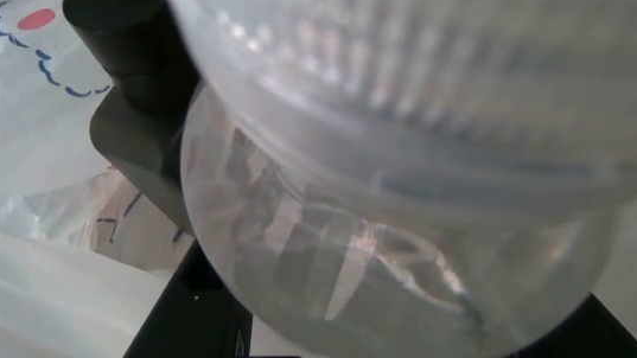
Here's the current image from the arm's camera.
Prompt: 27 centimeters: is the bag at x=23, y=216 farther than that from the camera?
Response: no

